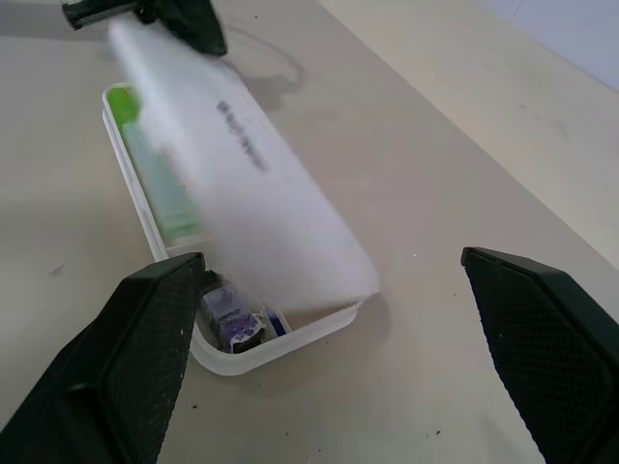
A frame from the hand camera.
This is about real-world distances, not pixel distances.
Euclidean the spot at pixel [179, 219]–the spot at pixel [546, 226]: 27 cm.
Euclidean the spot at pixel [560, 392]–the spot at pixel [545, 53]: 68 cm.
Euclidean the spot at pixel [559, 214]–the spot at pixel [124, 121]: 34 cm.
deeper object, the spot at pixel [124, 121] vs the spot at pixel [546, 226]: The spot at pixel [546, 226].
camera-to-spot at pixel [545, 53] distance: 58 cm.
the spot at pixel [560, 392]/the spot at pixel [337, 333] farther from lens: The spot at pixel [337, 333].
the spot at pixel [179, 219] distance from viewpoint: 20 cm.
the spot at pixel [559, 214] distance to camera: 31 cm.
